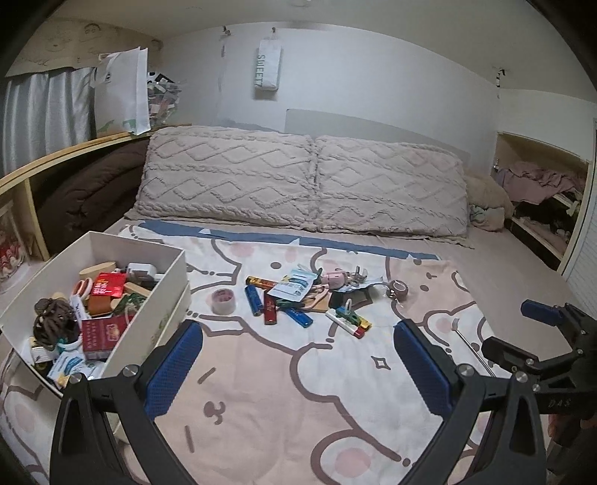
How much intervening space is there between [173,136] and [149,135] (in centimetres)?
15.9

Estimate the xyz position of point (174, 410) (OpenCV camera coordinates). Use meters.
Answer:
(-0.158, 0.200, 0.218)

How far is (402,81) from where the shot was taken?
0.874 metres

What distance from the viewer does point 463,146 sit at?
1.019m

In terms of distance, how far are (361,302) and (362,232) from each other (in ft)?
1.173

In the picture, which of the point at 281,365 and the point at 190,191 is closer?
the point at 281,365

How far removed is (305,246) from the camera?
551 millimetres

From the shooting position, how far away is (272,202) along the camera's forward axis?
2.357ft

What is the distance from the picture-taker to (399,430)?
215 mm

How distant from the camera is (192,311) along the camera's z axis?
1.261ft

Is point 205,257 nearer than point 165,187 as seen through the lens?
Yes

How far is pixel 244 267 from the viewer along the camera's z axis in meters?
0.506

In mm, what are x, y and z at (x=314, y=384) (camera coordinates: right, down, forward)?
(25, 176, 282)

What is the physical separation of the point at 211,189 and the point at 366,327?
61.2cm

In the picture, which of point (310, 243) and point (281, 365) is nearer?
point (281, 365)

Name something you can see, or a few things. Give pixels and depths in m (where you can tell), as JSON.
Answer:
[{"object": "red packet", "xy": [108, 285], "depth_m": 0.299}, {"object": "bed", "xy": [522, 269]}, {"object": "red lighter", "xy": [269, 312], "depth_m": 0.397}, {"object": "white box", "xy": [164, 284], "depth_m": 0.290}, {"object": "red booklet", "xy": [102, 332]}, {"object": "white sachet", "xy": [295, 286], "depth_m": 0.431}]

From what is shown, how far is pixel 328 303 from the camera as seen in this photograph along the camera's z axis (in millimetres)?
423

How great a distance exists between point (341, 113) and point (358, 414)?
124.0 centimetres
